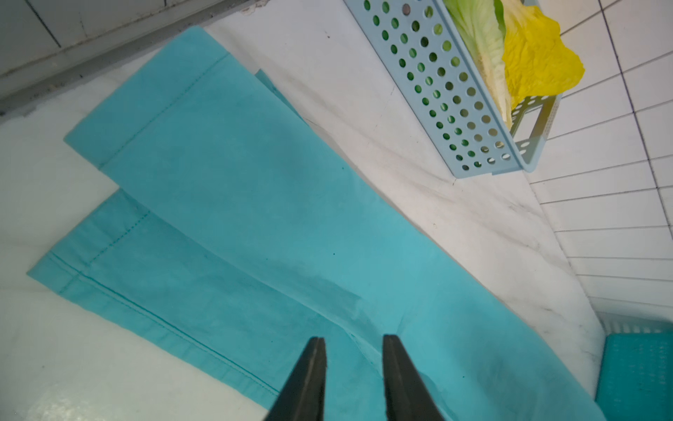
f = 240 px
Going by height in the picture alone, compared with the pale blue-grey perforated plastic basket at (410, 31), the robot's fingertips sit lower.
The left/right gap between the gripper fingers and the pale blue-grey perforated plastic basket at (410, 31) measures 0.059 meters right.
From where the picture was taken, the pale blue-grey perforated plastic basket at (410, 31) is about 0.221 meters away.
